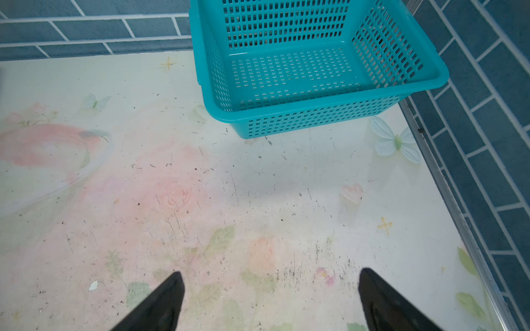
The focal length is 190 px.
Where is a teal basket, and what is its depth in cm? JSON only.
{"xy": [299, 64], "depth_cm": 40.1}
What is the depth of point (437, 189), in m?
0.324
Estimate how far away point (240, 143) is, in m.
0.328
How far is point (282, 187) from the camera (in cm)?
30.5
